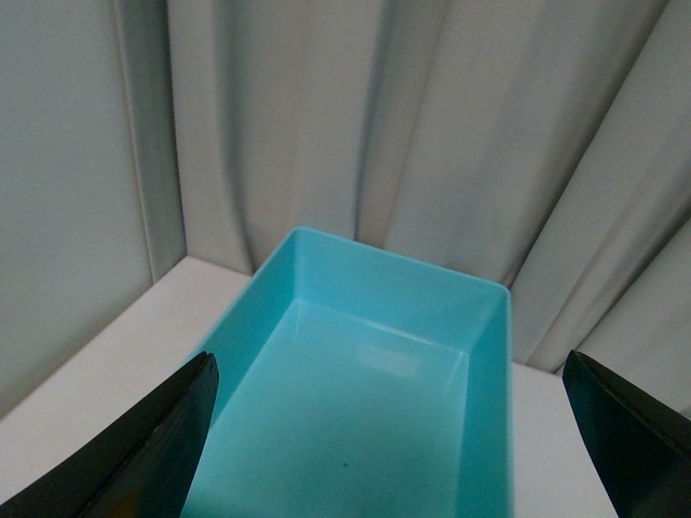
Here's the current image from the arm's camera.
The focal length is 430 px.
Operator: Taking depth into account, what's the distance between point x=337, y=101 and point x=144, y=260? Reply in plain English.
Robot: Point x=337, y=101 and point x=144, y=260 are 29.3 centimeters apart.
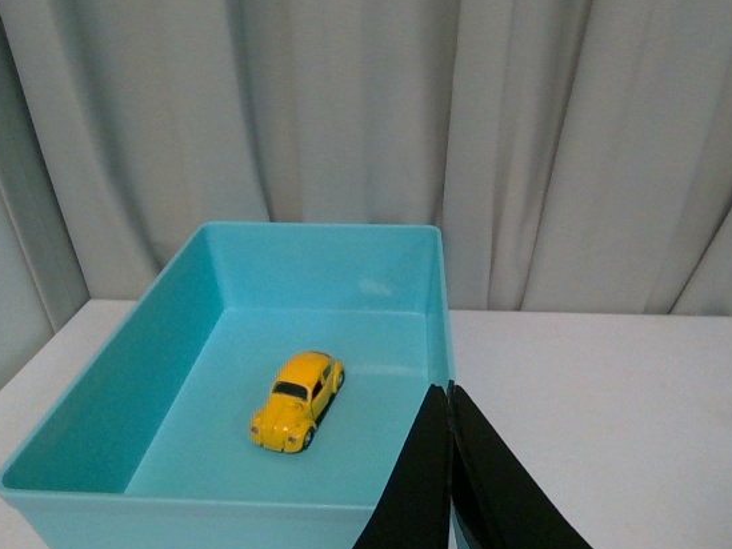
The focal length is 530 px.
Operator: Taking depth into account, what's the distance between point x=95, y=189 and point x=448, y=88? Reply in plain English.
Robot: Point x=95, y=189 and point x=448, y=88 are 35.3 centimeters apart.
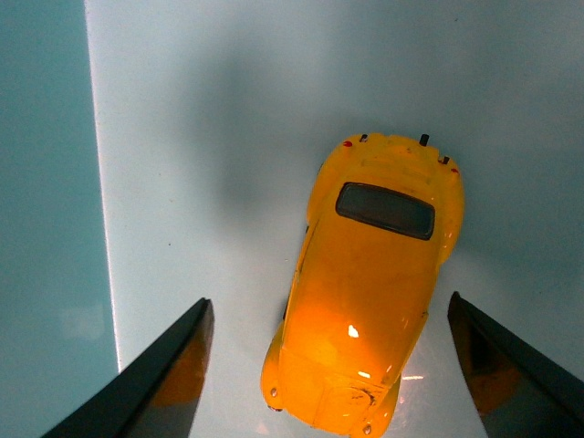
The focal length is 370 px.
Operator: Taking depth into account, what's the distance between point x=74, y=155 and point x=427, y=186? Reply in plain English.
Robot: Point x=74, y=155 and point x=427, y=186 are 13.0 centimeters apart.
